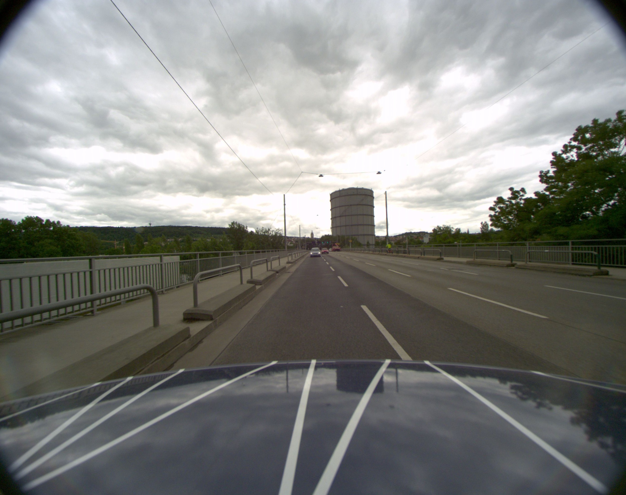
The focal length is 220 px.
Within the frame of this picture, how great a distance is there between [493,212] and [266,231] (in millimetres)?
32469

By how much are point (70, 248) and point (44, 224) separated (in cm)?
538

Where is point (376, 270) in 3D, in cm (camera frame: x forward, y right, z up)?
(1403, 399, -132)

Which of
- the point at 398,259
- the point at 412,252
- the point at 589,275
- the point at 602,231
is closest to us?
the point at 589,275

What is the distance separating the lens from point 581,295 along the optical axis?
6.51 metres

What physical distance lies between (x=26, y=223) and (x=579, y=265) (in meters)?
64.7

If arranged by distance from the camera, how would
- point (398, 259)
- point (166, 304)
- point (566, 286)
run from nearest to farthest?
1. point (166, 304)
2. point (566, 286)
3. point (398, 259)

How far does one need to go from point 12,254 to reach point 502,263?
6116 centimetres

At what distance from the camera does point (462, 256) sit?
2041 centimetres

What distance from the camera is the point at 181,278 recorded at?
831cm

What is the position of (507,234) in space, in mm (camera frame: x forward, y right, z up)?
(17304, 15171, 1192)

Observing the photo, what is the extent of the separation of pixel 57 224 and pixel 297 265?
155 feet

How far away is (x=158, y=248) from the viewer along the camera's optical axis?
47110mm

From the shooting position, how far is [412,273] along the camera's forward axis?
1225 cm

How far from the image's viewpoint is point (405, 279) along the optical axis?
10158mm

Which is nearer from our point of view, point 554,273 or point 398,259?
point 554,273

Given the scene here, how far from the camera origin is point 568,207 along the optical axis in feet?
40.5

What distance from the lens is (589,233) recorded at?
11881 mm

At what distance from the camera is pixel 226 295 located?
7349 millimetres

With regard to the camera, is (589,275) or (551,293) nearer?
(551,293)

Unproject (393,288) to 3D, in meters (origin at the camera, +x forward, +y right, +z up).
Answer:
(8.35, 2.99, -1.48)

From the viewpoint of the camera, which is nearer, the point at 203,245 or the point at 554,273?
the point at 554,273

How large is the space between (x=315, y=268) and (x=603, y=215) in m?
17.2
